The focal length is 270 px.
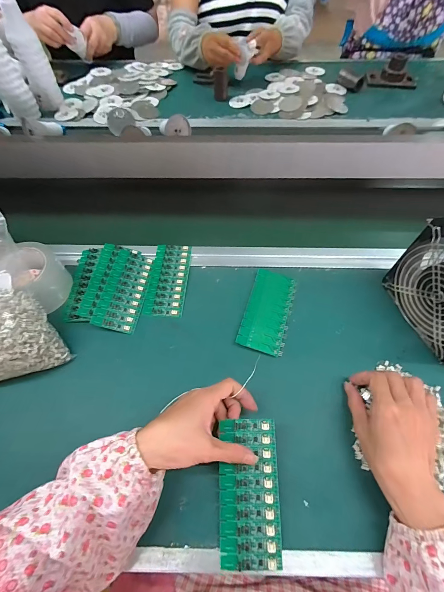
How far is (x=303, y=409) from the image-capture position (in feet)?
1.187

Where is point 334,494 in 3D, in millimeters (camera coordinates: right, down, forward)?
(127, 223, 307)

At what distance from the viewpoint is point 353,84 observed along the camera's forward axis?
2.607 feet

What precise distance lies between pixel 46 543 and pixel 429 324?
1.604 ft

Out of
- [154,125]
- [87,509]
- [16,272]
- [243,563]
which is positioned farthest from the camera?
[154,125]

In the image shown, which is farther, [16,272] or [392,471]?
[16,272]

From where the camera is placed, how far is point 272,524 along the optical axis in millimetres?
282

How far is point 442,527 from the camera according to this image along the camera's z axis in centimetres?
24.4

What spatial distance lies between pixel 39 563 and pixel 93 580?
54 millimetres

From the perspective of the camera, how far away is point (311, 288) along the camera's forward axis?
449 mm

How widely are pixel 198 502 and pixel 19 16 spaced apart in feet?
3.384

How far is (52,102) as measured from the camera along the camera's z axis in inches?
30.69

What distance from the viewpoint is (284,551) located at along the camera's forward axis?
11.09 inches

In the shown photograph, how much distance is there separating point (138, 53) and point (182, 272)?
52.08 inches

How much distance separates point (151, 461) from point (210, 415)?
6.9 centimetres

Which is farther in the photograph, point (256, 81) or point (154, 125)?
point (256, 81)

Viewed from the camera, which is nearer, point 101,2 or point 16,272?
point 16,272

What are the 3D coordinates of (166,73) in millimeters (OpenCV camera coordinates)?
(-181, -731, 897)

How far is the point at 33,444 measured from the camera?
0.383 m

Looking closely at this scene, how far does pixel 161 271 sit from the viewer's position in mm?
460

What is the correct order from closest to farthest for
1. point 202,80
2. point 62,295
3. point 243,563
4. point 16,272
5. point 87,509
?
point 87,509 → point 243,563 → point 16,272 → point 62,295 → point 202,80

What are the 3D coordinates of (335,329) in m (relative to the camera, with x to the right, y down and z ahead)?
(0.174, 0.051, 0.417)

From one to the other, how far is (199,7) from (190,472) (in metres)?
1.287
